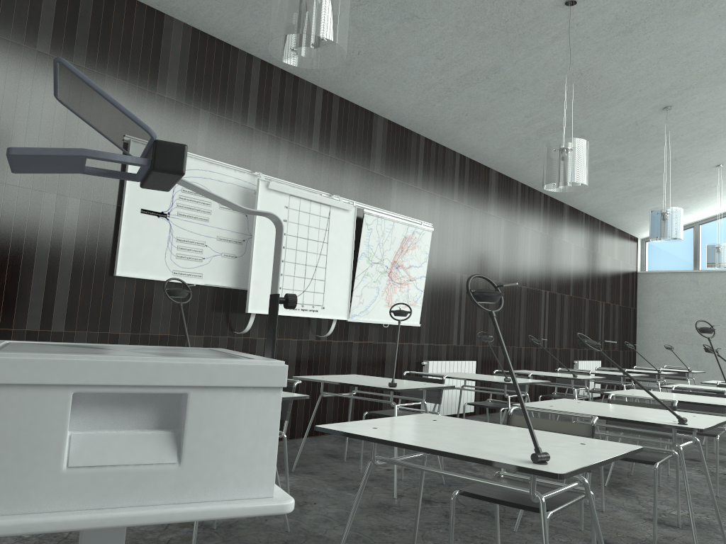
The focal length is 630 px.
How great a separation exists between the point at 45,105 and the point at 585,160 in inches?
155

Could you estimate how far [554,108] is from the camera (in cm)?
713

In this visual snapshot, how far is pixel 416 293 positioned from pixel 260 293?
232 cm

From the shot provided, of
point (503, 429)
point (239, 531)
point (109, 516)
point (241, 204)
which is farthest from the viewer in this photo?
point (241, 204)

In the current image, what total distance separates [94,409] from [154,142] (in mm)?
538

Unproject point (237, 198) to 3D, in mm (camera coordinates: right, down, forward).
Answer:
(-1013, -594, 5089)

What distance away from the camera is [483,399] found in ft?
26.7

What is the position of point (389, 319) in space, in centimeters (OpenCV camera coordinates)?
(28, 50, 653)

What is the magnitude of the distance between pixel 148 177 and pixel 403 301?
5.44m

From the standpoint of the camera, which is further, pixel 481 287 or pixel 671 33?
pixel 481 287

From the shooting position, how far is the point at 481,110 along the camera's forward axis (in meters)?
6.88

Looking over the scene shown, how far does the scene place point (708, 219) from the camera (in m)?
12.6

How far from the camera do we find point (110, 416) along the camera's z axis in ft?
3.70

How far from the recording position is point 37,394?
3.37ft

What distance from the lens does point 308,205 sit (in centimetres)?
545

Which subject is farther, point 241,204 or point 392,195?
point 392,195

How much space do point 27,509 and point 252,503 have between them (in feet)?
1.21

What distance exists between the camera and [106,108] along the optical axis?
50.4 inches

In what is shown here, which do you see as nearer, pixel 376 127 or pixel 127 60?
pixel 127 60

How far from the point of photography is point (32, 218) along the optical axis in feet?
12.8

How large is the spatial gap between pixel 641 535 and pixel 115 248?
3674mm

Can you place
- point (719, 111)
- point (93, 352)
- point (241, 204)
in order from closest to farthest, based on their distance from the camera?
point (93, 352) → point (241, 204) → point (719, 111)

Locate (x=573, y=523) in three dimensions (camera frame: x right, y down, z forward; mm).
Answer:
(1173, 1402, 3507)
